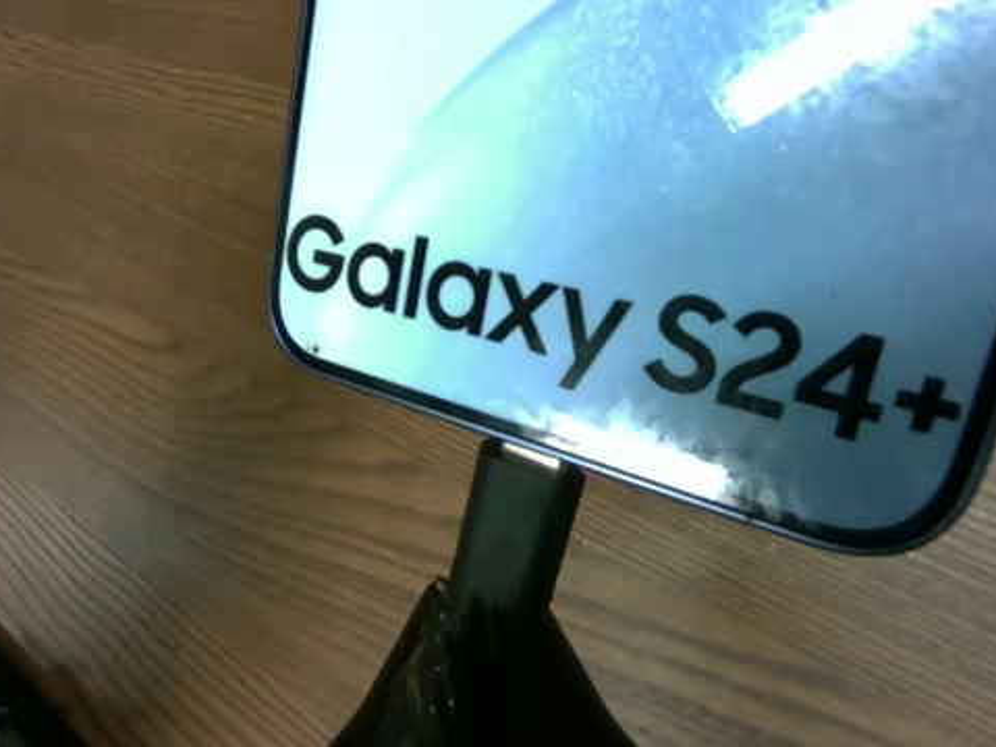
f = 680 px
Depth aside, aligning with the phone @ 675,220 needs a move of 2 cm to the right and 6 cm up.
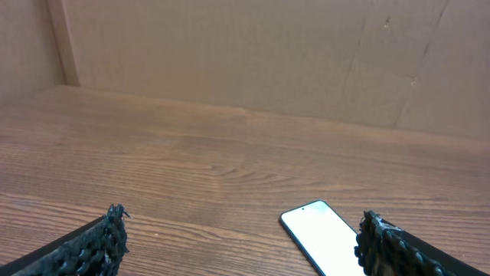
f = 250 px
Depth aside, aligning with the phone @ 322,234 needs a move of 9 cm to the right and 16 cm down.
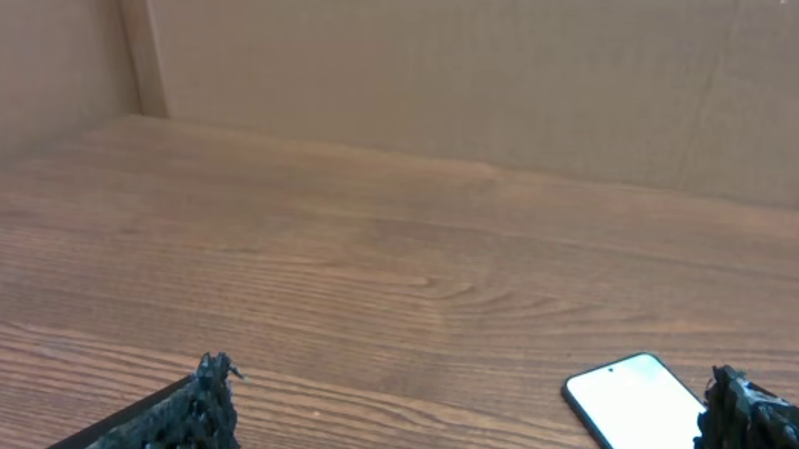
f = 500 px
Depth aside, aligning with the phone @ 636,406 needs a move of 10 cm to the right and 16 cm down.
